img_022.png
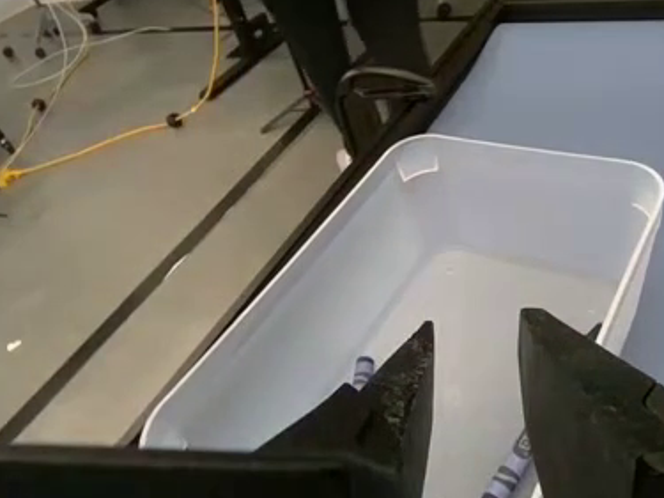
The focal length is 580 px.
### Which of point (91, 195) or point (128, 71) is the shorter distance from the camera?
point (91, 195)

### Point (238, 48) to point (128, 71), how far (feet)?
2.2

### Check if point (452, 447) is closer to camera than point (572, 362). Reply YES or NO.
NO

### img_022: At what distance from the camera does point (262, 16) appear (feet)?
9.7

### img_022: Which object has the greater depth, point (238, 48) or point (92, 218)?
point (238, 48)

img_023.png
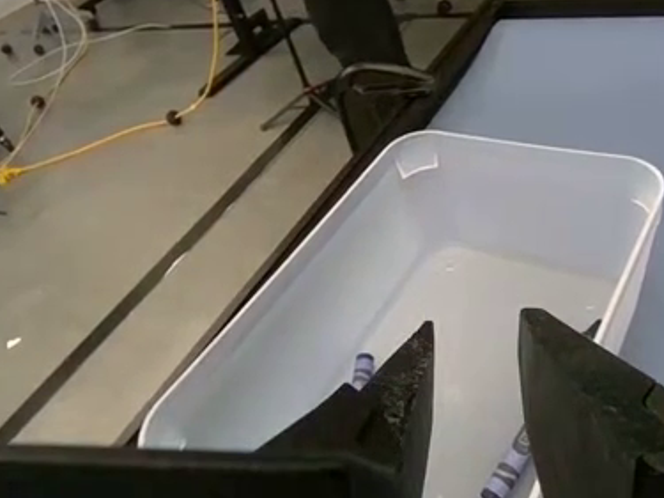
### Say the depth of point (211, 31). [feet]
10.9

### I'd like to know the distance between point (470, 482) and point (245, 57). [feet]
9.5

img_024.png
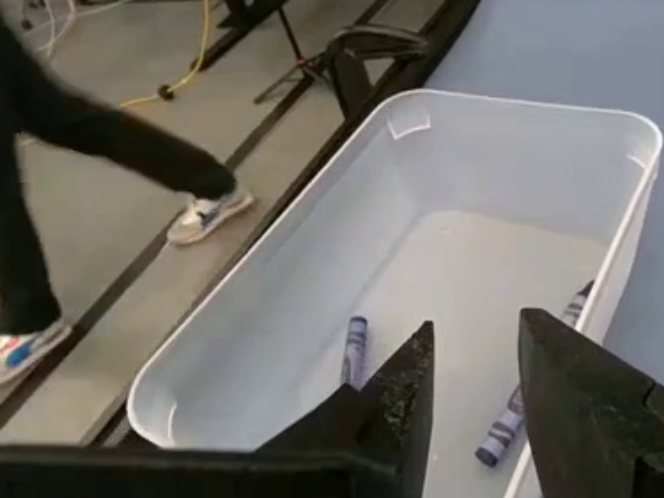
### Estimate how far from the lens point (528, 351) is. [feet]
0.3

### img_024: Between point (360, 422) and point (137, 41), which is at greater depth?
point (137, 41)

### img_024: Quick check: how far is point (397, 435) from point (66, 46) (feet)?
12.7

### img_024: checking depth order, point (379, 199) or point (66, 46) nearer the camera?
point (379, 199)

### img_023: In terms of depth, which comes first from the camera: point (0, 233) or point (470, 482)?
point (470, 482)

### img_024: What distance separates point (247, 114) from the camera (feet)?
7.3

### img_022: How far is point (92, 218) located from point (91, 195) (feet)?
0.6

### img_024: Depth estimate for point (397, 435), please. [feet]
0.2

